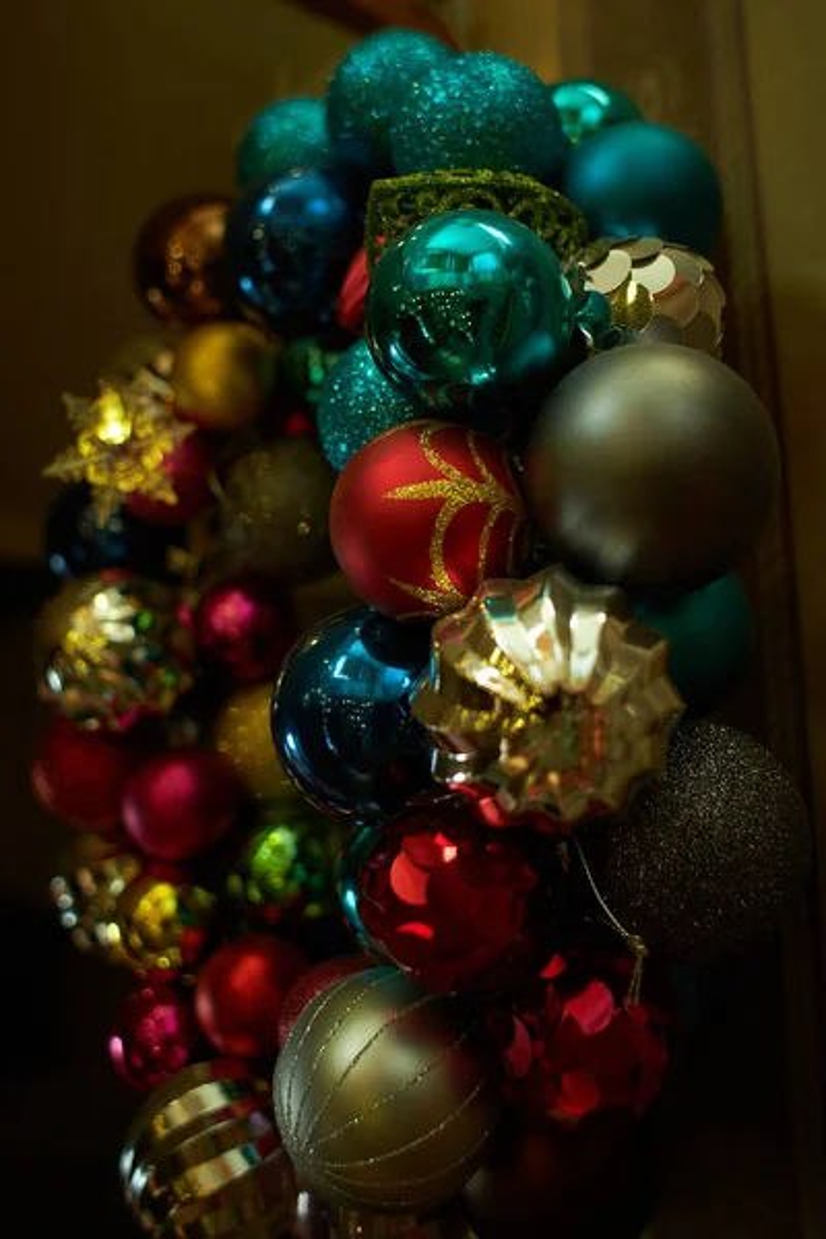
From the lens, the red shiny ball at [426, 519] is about 461 mm away.
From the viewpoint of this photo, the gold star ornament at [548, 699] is 432 mm away.
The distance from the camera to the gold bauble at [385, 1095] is 469 mm.
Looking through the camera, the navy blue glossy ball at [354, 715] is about 482 mm away.
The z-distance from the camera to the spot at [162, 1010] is 569 mm.
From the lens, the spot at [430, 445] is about 470 mm away.
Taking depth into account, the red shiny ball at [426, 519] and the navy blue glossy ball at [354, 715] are 63 mm apart.
